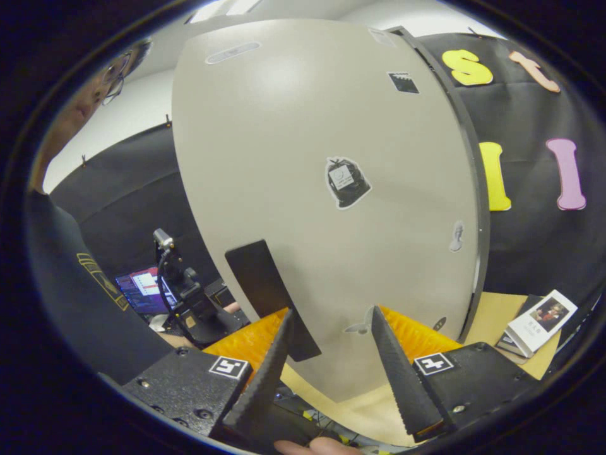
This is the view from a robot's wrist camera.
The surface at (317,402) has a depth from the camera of 31 centimeters.
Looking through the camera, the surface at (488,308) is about 44 centimeters away.
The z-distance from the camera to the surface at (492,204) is 54 centimeters.
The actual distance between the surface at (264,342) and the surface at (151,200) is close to 102 centimeters.
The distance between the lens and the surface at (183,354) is 7 centimeters.
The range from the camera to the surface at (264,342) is 10 centimeters.
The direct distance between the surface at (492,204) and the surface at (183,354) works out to 92 centimeters.
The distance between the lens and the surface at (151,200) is 79 centimeters.
